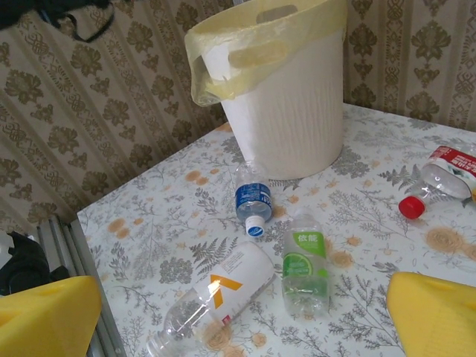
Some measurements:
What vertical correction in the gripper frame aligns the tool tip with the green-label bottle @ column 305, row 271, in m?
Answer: Down 0.186 meters
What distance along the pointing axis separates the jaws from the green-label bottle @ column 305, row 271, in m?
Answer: 0.208 meters
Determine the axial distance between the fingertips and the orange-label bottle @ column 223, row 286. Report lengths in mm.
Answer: 206 millimeters
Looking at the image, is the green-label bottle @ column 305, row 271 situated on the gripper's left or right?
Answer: Right
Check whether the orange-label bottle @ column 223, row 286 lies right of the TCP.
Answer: No
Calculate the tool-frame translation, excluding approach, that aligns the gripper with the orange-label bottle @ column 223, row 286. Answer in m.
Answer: Left 0.021 meters, then down 0.209 meters
